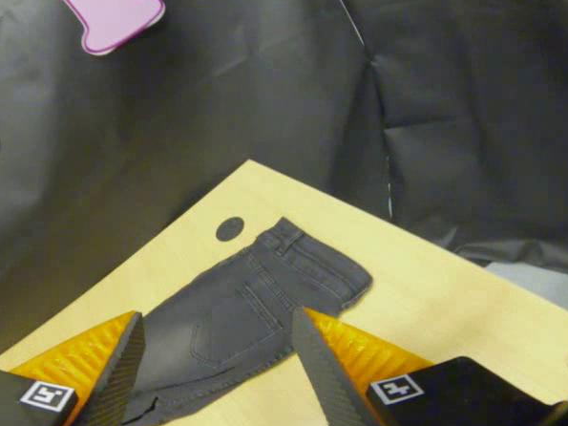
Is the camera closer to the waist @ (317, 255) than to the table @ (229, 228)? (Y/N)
Y

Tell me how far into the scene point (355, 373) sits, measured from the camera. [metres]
0.091 metres

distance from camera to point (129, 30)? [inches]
14.2 inches

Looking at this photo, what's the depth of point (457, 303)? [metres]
0.276 metres

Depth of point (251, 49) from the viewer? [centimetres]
52.5 centimetres

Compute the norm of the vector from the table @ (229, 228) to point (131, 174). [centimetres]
20.3 centimetres

